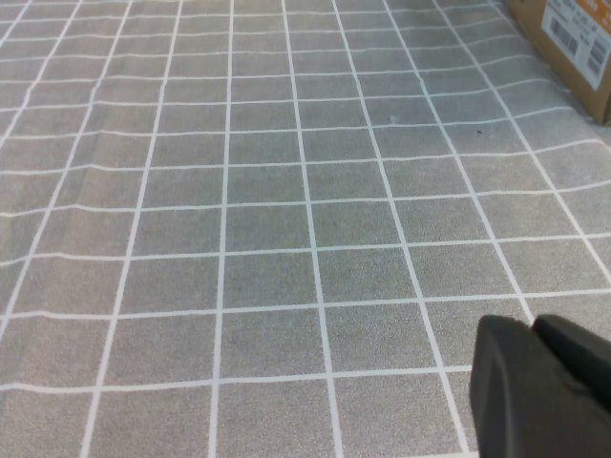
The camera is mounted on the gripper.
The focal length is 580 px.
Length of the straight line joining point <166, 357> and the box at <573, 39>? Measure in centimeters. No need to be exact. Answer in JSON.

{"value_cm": 36}

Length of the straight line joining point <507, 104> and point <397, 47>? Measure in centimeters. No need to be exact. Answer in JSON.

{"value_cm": 12}

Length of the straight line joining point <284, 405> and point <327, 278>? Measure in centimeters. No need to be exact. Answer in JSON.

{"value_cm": 7}

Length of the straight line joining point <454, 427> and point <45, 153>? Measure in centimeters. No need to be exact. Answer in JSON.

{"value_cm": 29}

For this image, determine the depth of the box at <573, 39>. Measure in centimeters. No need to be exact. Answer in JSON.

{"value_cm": 42}

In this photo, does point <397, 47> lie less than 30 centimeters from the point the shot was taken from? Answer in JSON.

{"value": false}

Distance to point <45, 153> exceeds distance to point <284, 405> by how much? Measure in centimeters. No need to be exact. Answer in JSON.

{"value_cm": 13}

